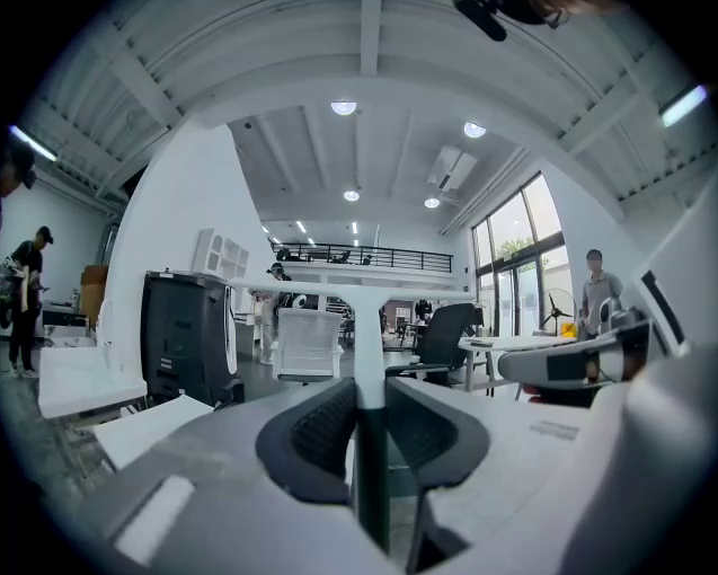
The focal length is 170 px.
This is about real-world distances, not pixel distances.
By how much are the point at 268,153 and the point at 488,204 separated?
705.9cm

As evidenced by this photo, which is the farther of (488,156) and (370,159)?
(370,159)

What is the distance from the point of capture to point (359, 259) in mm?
6590

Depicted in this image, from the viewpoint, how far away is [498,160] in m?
2.965

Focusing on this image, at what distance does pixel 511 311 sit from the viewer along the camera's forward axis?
340.4 cm

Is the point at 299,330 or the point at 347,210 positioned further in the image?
the point at 347,210

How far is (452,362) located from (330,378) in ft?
2.708

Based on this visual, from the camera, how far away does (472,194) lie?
4263mm

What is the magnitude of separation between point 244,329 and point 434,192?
6727 millimetres

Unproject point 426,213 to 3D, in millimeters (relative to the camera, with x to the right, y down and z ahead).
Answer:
(2645, -2928, 6119)

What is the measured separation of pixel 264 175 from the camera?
516.5cm

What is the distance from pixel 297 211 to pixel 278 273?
16.173 ft

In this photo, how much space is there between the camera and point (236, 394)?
1.219 feet

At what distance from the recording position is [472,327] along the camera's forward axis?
16.446 feet

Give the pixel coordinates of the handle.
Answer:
(371,361)

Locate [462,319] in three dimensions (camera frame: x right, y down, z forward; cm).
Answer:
(54.5, 16.8, 79.9)

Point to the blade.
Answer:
[371,294]

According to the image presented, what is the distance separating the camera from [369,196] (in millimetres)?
6135

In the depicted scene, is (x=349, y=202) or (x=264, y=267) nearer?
(x=264, y=267)
